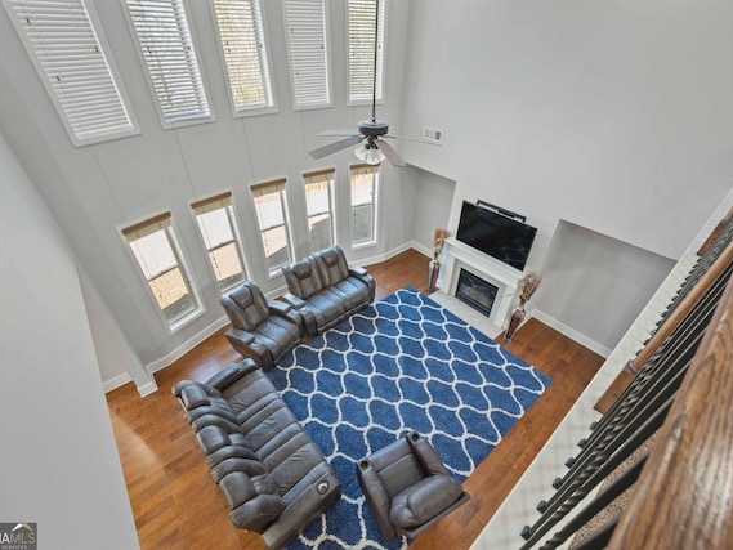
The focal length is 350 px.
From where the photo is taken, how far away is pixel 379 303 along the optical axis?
6468 millimetres

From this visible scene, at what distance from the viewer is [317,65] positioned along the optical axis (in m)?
5.09

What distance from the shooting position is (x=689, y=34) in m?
3.35

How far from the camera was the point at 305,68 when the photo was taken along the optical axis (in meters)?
5.01

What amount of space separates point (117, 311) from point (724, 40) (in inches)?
283

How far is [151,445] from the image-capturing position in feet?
14.2

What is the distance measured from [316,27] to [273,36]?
2.20ft

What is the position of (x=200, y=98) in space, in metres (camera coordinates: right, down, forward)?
(-2.09, -2.22, 4.36)

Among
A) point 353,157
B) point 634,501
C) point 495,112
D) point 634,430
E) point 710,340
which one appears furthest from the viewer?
point 353,157

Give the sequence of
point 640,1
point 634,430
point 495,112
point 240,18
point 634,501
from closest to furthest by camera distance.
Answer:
point 634,501, point 634,430, point 640,1, point 240,18, point 495,112

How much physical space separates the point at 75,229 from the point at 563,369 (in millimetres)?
6770

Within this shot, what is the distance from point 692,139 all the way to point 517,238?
2.27m

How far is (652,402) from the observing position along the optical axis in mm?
765

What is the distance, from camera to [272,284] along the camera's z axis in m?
6.41

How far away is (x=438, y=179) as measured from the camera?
7028mm

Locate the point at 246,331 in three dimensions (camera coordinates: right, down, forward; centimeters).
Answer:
(-174, 83, 505)

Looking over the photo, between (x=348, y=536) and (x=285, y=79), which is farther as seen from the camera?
(x=285, y=79)

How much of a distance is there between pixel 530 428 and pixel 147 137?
5.99 meters

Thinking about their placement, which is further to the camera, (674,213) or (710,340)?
(674,213)

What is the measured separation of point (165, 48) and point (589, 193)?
543 centimetres

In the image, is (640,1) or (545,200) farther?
(545,200)

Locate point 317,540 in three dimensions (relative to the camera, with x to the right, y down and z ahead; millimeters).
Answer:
(-499, 2713, 3540)

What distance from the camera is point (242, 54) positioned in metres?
4.47
